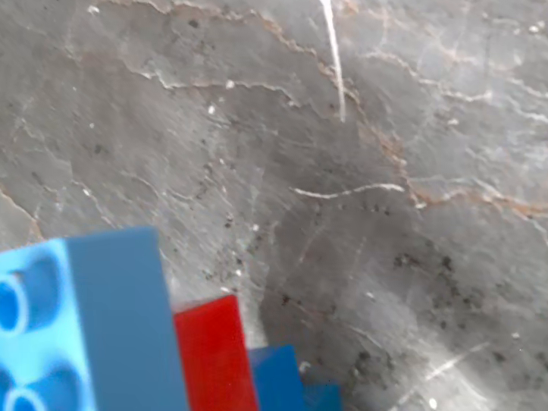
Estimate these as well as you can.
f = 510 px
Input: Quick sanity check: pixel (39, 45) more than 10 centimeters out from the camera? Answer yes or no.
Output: Yes.
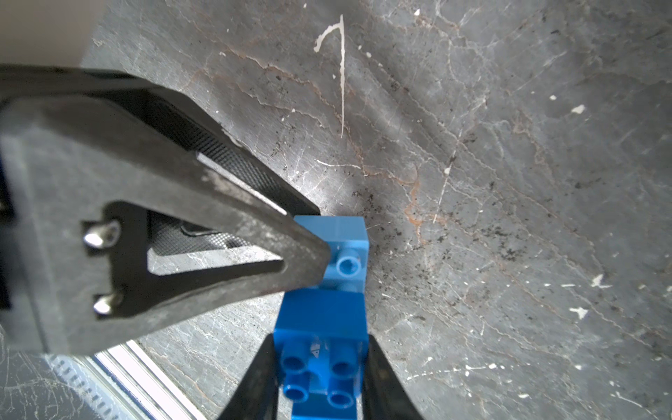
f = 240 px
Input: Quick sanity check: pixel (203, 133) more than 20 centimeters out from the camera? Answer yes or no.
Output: No.
